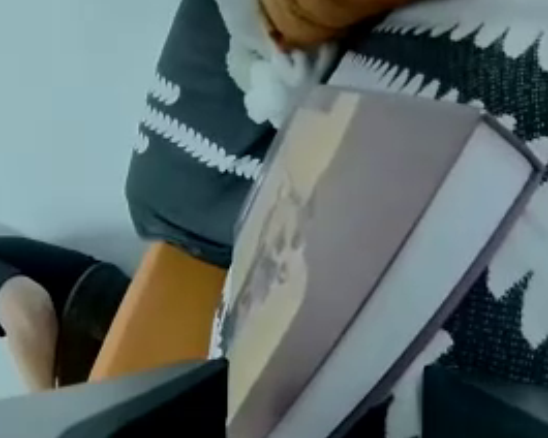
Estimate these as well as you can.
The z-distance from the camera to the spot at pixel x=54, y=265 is 62.4 cm.
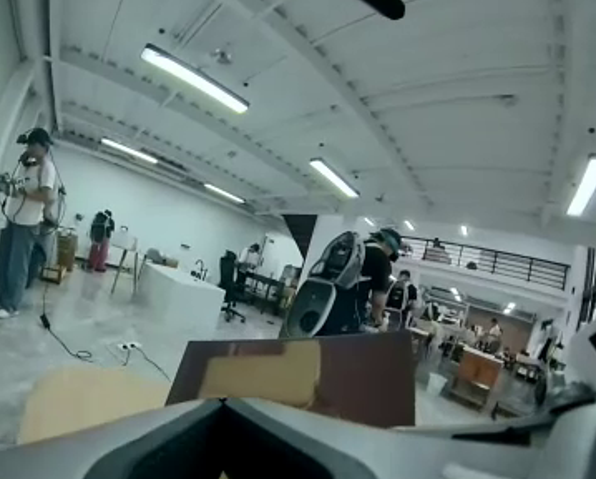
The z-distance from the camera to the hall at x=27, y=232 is 117.9 cm.
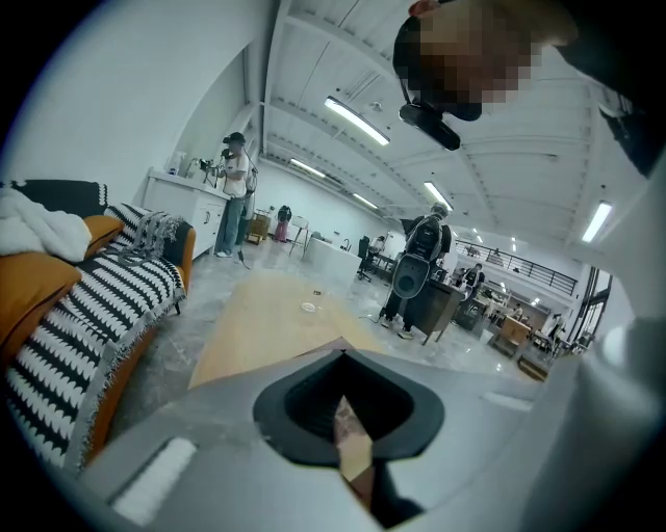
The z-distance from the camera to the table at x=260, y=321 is 38.5 cm.
